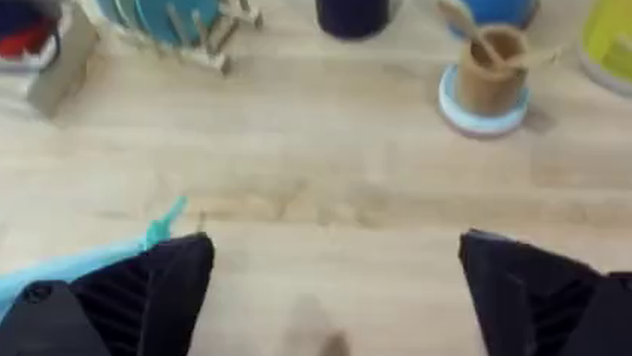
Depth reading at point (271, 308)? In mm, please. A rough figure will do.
Approx. 436 millimetres.
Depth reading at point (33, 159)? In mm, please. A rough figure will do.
Approx. 522 millimetres.
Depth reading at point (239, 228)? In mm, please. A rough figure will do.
Approx. 472 millimetres.
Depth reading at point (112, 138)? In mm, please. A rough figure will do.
Approx. 526 millimetres.
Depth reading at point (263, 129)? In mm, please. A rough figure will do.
Approx. 517 millimetres.
